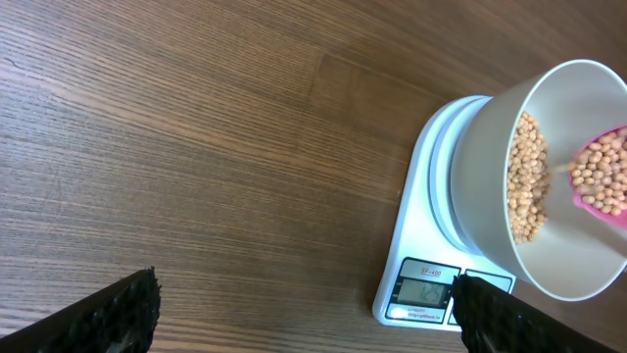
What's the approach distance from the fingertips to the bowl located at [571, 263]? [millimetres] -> 122 millimetres
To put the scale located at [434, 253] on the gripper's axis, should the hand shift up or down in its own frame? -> down
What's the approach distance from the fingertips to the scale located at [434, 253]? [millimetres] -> 143 millimetres
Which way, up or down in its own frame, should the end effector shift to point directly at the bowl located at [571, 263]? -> down
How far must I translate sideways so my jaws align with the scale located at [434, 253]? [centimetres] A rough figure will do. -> right by 10 centimetres
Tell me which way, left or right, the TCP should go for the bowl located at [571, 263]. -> right
